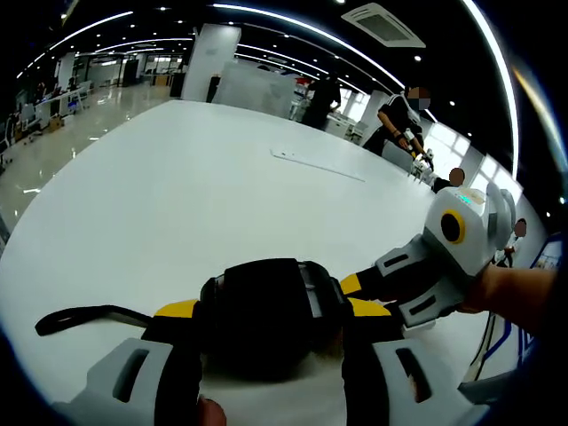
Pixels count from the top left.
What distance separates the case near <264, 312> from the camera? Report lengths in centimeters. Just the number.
7.1
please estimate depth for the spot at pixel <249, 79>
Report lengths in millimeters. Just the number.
848
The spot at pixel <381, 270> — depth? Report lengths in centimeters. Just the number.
14.5
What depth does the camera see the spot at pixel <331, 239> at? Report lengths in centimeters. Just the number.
26.7
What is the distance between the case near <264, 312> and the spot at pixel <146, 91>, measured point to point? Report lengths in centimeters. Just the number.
548.4
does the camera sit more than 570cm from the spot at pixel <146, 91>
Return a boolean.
False
